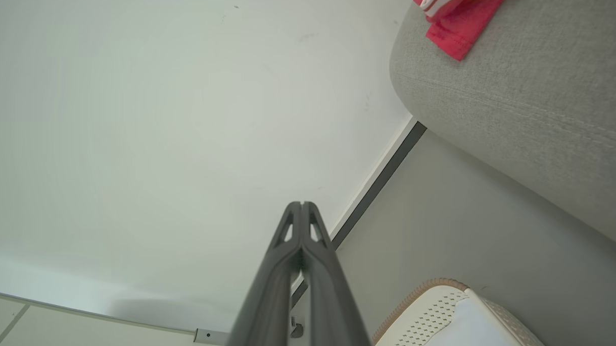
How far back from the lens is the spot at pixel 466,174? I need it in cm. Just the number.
58
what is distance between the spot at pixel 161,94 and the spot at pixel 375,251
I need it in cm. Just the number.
73
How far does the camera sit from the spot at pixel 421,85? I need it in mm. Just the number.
326
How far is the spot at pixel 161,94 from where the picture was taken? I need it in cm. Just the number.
61
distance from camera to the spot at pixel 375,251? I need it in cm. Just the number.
75
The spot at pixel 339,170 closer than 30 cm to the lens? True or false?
false
